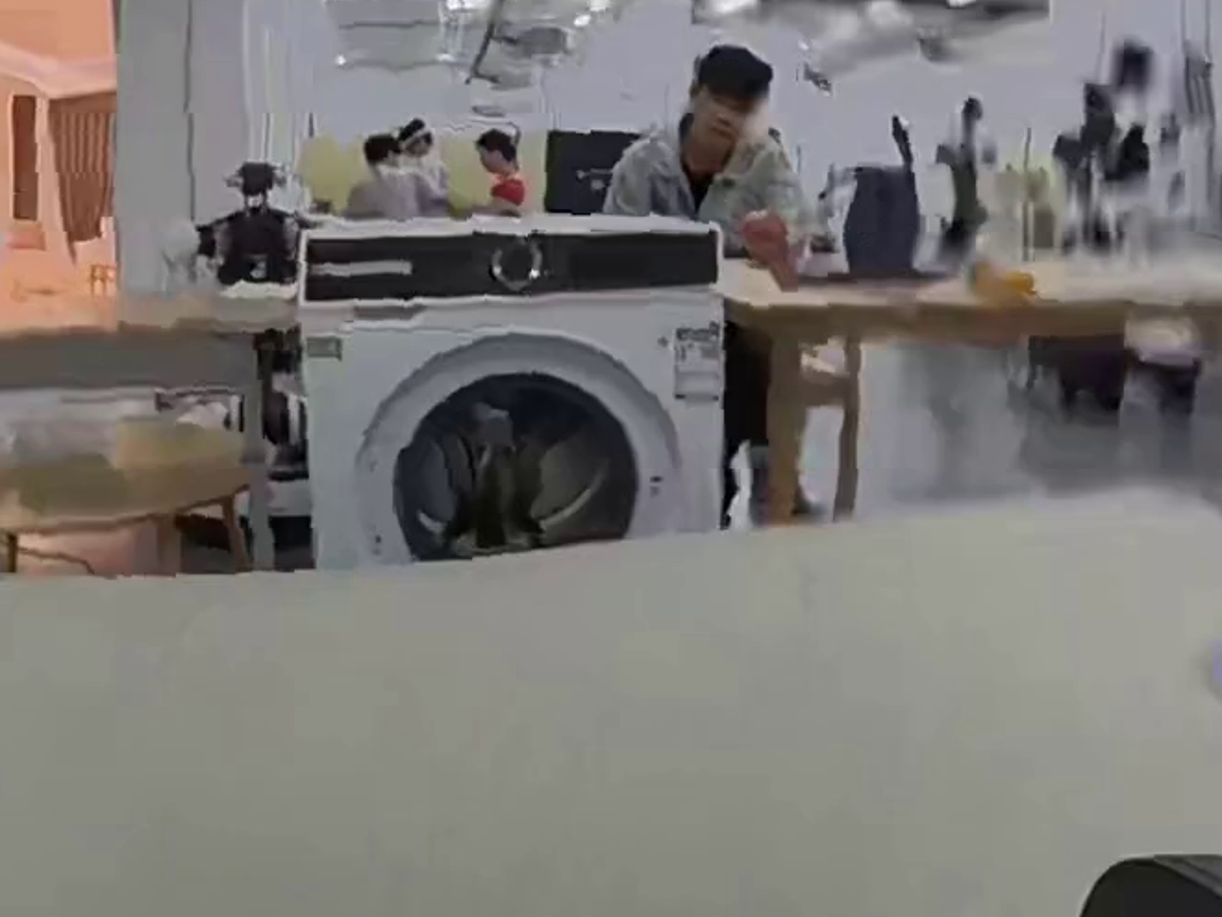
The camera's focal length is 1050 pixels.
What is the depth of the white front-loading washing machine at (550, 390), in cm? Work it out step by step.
Real span ≈ 57.9 cm
Edge pixels: (305, 396), (723, 386)
Span in the image = √((723 - 305)² + (396 - 386)²) = 418 px
Depth = focal length × real span / span in the image = 1050 × 57.9 / 418 = 145.4 cm
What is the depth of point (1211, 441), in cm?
326.4
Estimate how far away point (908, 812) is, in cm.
49.0
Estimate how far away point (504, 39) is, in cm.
813.1
